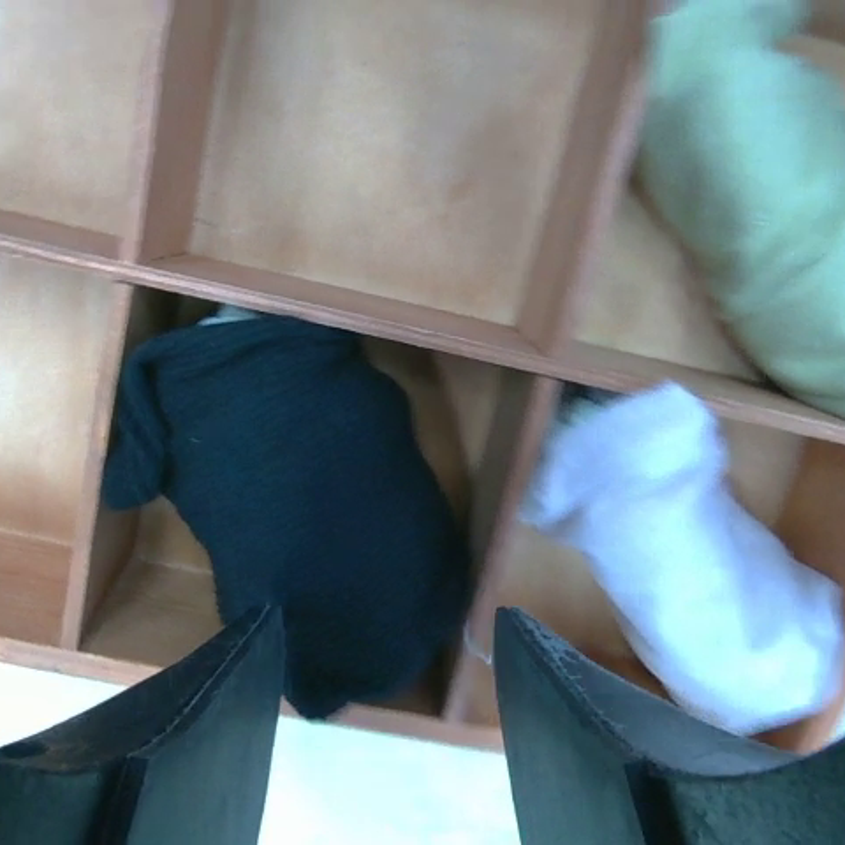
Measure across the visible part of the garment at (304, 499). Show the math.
Actual span: about 8.6 cm
Edge pixels: (156, 338), (440, 648)
Span in the image = sqrt((440 - 156)^2 + (648 - 338)^2) = 420 px
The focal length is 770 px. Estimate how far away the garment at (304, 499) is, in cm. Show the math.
Distance = focal length * actual span / span in the image = 770 * 8.6 / 420 = 15.8 cm
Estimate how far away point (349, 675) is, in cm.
15.9
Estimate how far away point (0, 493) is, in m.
0.203
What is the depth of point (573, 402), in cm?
15.3
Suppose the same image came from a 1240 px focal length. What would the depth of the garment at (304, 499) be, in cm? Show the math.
Distance = focal length * actual span / span in the image = 1240 * 8.6 / 420 = 25.4 cm
